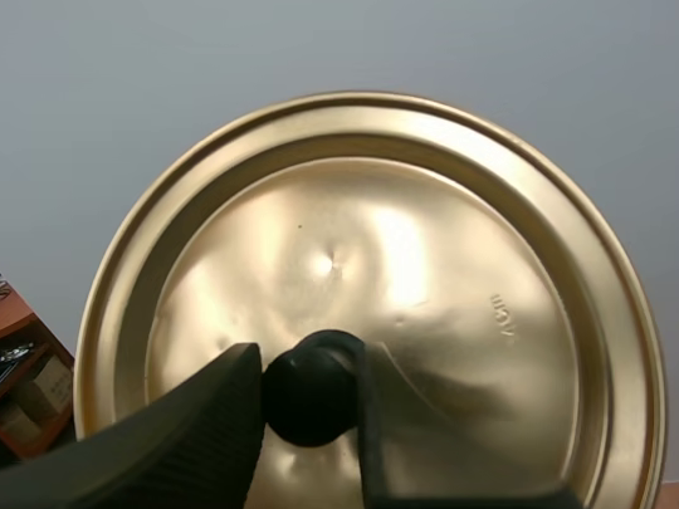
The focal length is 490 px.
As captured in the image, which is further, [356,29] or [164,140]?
[164,140]

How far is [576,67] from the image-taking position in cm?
32.8

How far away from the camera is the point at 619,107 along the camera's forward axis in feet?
1.10

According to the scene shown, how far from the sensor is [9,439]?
7.320 feet

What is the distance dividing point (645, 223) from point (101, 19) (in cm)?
44.5

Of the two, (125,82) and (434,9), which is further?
(125,82)

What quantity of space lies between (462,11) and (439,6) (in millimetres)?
16

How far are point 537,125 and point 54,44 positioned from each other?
14.65 inches

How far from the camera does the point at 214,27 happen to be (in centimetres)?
35.4

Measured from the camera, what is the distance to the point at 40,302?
527 mm

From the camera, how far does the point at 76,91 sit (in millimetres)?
396

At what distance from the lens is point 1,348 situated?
2.47 metres

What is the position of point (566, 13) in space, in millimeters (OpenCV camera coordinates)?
(152, -161, 313)

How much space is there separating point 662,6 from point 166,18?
1.121ft

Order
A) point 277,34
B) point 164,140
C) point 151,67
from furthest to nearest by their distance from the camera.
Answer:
point 164,140 > point 151,67 > point 277,34

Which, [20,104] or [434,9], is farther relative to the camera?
[20,104]

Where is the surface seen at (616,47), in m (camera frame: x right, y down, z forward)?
(0.188, -0.141, 0.317)

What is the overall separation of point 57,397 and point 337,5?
2.78 meters

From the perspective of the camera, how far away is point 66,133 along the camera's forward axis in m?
0.42

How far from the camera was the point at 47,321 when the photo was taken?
1.774 feet

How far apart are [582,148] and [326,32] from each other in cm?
20.8

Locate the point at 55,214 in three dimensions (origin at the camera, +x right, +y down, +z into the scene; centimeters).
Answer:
(-26.4, -3.8, 46.3)

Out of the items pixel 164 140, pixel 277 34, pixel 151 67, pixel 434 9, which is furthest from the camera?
pixel 164 140
